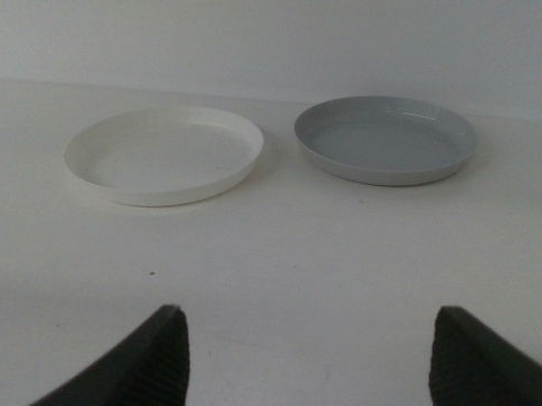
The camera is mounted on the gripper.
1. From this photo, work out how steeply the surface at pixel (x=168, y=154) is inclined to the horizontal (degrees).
1
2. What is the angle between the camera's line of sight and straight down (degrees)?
57
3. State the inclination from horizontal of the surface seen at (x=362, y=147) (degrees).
0
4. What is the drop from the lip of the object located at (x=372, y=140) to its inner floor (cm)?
1.7
